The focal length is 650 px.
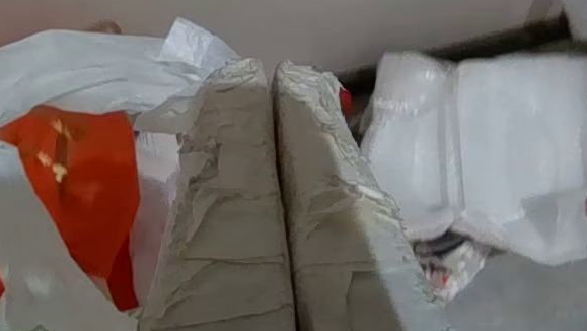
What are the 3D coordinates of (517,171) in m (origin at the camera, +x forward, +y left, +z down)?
(0.693, -0.222, 0.005)

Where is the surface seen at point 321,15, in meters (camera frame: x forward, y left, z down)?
(0.716, -0.029, -0.163)

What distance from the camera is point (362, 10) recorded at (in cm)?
73.5

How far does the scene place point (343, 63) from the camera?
2.686 feet

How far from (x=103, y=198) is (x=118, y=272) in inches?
3.22

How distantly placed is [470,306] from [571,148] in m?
0.20

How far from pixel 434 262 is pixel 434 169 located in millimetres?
95

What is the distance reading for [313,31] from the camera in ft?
2.42

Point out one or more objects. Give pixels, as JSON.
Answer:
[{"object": "trash bag", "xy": [35, 301]}]

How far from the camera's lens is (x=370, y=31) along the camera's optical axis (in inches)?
30.62

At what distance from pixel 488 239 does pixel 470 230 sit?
1.7 centimetres

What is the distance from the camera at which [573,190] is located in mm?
687

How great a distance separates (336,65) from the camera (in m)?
0.82

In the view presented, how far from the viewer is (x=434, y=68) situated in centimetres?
72.4

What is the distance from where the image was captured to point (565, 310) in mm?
769
